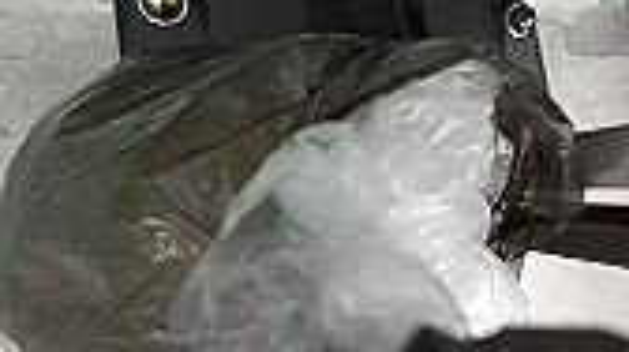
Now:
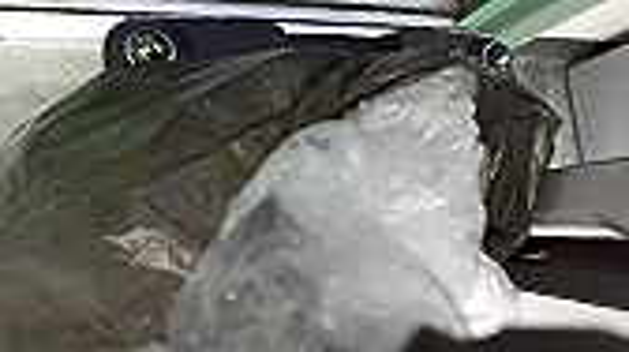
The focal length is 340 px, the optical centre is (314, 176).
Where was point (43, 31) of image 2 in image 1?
out of view
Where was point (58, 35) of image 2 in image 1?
out of view
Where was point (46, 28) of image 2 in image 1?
out of view
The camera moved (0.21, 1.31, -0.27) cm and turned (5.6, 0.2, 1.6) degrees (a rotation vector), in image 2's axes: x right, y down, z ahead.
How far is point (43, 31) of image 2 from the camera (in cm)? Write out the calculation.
Match in image 1: out of view, so can't triangulate
Depth by eye ≈ 58.1 cm
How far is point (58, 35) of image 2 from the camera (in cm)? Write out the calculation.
Match in image 1: out of view, so can't triangulate
Depth by eye ≈ 58.7 cm
